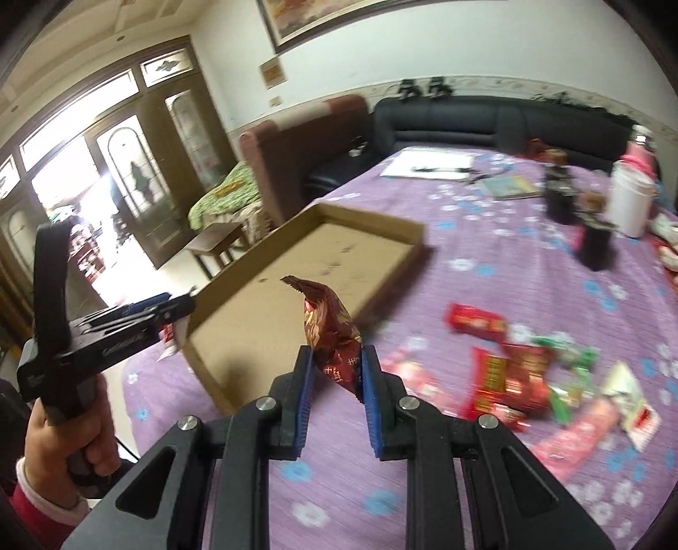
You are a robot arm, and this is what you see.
Q: Depth to the surface at (492, 303), please. In metres, please.
A: 0.236
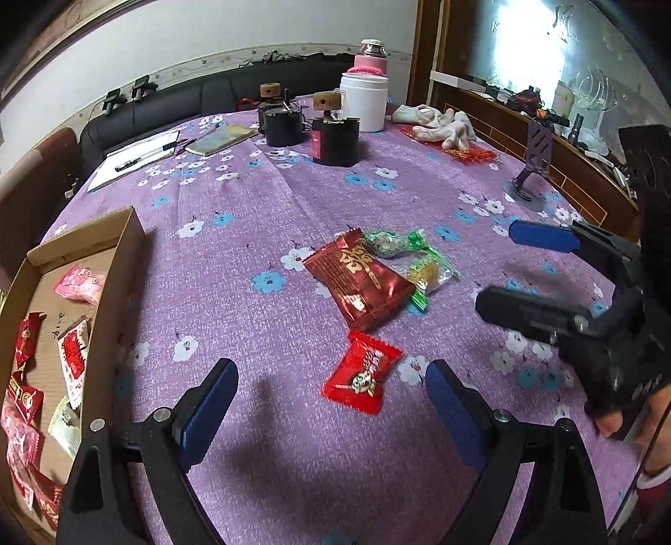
Q: Depth to the surface at (336, 98), please. In metres, please.
A: 0.240
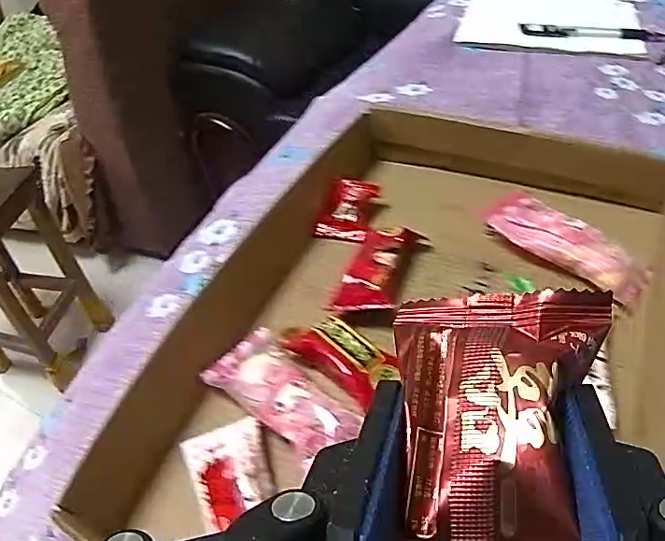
Q: Depth to the surface at (6, 349), please. In metres, please.
A: 1.455
